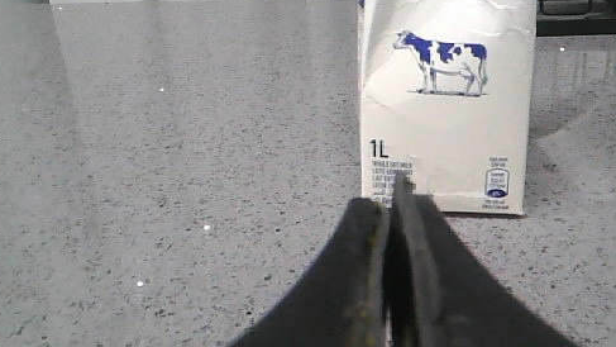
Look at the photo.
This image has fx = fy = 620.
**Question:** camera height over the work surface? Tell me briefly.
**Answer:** The camera is 6.5 inches above the work surface.

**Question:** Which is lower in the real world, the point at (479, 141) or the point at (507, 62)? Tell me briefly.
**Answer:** The one that's lower is the point at (479, 141).

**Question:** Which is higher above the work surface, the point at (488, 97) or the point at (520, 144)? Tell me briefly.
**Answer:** The one that's higher is the point at (488, 97).

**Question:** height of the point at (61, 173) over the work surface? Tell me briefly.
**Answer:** Relative to the work surface, the height of the point at (61, 173) is 0.0 inches.

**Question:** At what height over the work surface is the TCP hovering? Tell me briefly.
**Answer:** The fingertips are 3.5 inches off the work surface.

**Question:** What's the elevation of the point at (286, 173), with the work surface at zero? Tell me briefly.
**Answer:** The point at (286, 173) is 0.0 inches above the work surface.

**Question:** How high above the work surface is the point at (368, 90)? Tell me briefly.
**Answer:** Relative to the work surface, the height of the point at (368, 90) is 2.6 inches.

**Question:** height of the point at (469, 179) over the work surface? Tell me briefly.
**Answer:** Measured up from the work surface, the point at (469, 179) is at 0.9 inches.

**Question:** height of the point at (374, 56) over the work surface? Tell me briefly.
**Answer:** Measured up from the work surface, the point at (374, 56) is at 3.2 inches.

